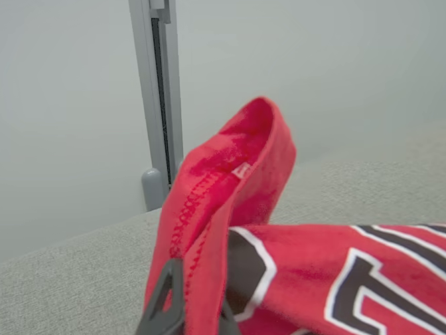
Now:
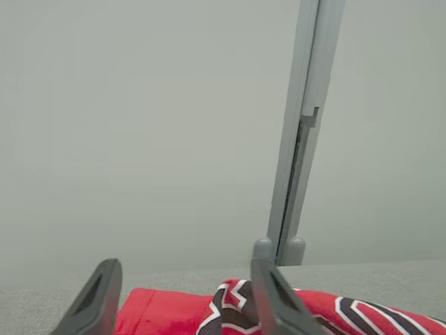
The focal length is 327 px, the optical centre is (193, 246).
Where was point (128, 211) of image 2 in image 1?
out of view
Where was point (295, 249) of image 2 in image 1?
hidden
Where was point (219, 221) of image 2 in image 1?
[92, 163]
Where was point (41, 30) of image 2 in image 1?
out of view
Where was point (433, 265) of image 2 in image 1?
[320, 165]
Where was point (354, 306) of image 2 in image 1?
moved
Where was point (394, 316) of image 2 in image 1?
moved
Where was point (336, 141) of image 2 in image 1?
[200, 36]
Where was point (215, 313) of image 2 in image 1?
moved
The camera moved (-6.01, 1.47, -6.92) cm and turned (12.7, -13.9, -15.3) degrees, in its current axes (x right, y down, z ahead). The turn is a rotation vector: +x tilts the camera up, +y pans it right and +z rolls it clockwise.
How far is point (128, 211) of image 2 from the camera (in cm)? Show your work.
In image 1: out of view, so can't triangulate
Depth ≈ 64.5 cm
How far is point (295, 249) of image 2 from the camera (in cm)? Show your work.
In image 1: hidden, so can't triangulate
Depth ≈ 72.5 cm
